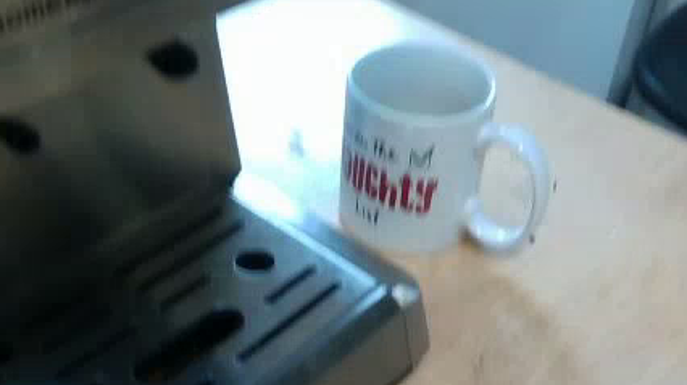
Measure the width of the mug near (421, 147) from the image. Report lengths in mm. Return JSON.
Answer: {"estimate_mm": 103}
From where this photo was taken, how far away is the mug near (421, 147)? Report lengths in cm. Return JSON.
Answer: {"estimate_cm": 49.9}
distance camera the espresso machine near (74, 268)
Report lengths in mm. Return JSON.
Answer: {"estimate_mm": 442}
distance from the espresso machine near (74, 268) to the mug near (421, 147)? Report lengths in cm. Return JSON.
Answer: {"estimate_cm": 17.9}
